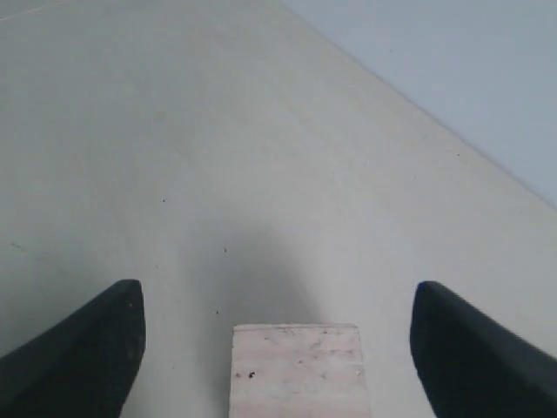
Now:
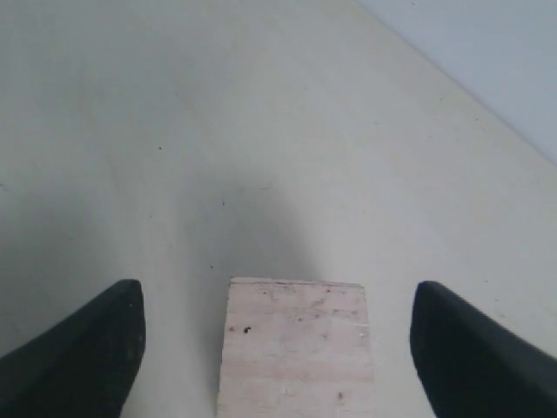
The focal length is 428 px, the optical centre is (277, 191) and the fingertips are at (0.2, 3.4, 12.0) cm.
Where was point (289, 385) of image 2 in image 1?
out of view
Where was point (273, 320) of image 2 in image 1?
[275, 363]
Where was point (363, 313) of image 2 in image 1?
[358, 351]
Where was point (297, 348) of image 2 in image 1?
[298, 390]
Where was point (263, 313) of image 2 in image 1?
[265, 357]
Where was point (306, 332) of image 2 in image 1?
[306, 373]
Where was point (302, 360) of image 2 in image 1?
[303, 400]
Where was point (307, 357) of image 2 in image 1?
[308, 398]
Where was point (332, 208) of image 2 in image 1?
[328, 250]
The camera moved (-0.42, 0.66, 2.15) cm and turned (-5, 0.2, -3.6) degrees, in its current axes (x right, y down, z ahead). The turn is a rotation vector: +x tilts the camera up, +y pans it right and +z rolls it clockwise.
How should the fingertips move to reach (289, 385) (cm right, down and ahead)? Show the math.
Match in image 1: out of view, so can't triangulate
Depth by eye ≈ 16.7 cm
Right of the camera = (x - centre x) * depth / focal length = (289 - 277) * 16.7 / 428 = 0.5 cm
Down from the camera = (y - centre y) * depth / focal length = (385 - 191) * 16.7 / 428 = 7.6 cm
Offset = (right, down, depth) - fingertips = (0.5, 7.6, 16.7) - (0.2, 3.4, 12.0) = (0.3, 4.2, 4.7) cm
Between the fingers? no
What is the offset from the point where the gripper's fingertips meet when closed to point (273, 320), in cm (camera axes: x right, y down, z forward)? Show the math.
Match in image 1: (275, 363)
Lens distortion: small
With the camera's turn undone = (275, 363) rotated by (5, -0.2, 3.6) degrees = (264, 321)
Parallax in x = 264 - 273 = -9 px, too small to triangulate
Depth by eye ≈ 18.1 cm
Right of the camera = (x - centre x) * depth / focal length = (273 - 277) * 18.1 / 428 = -0.2 cm
Down from the camera = (y - centre y) * depth / focal length = (320 - 191) * 18.1 / 428 = 5.5 cm
Offset = (right, down, depth) - fingertips = (-0.2, 5.5, 18.1) - (0.2, 3.4, 12.0) = (-0.4, 2.1, 6.1) cm
Between the fingers? no
